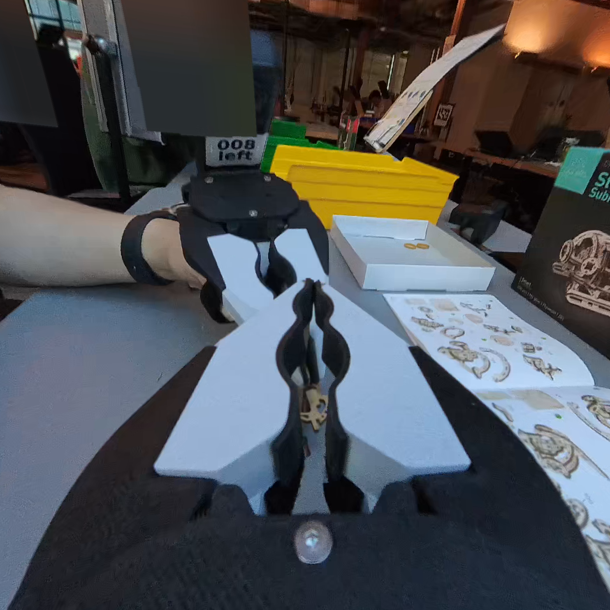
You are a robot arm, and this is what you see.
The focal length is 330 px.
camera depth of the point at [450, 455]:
65 mm
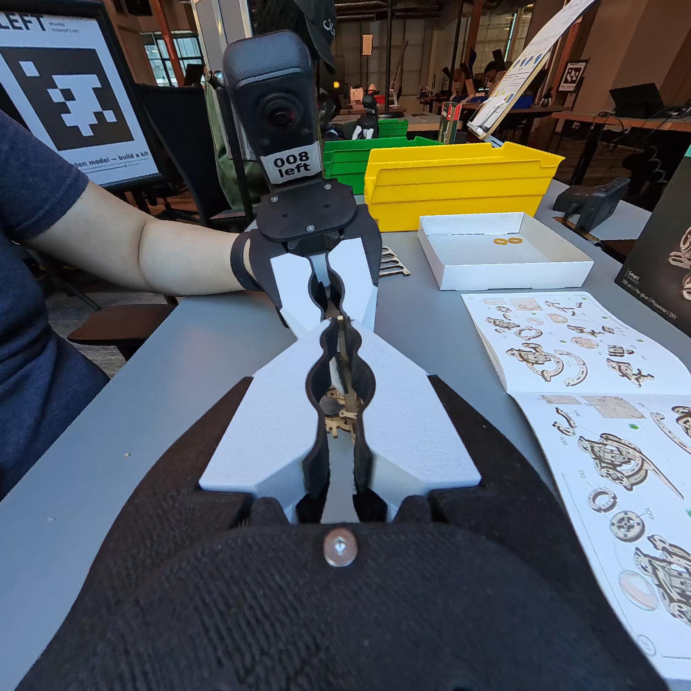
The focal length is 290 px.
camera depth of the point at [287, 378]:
94 mm
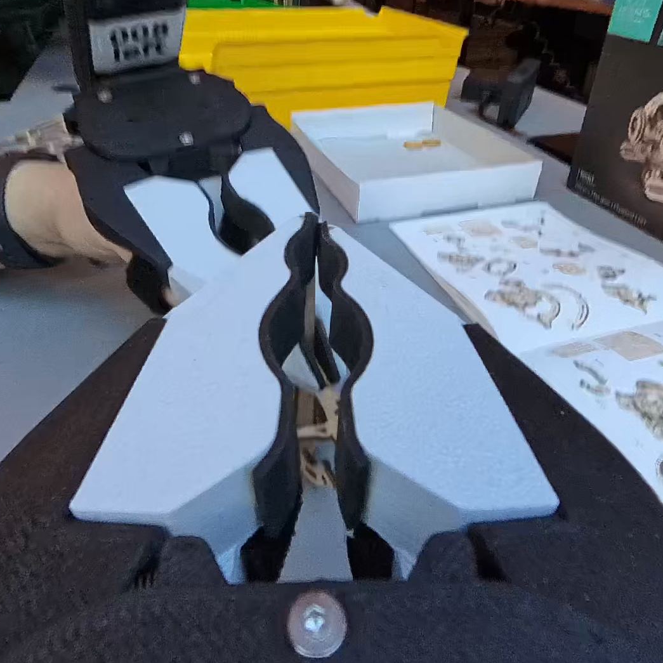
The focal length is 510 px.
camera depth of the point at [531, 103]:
670 mm
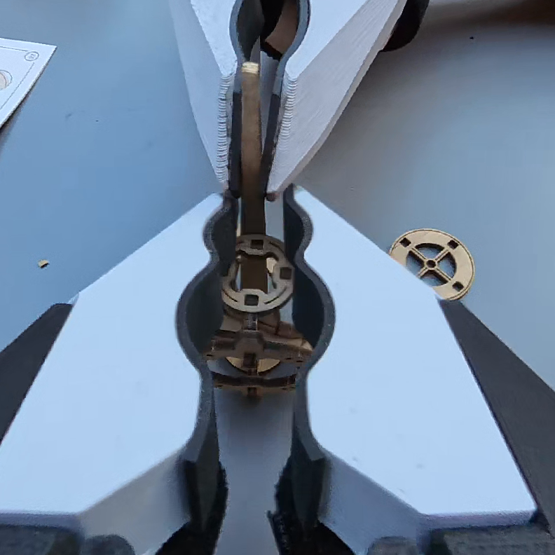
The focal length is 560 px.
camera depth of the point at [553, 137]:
228 mm
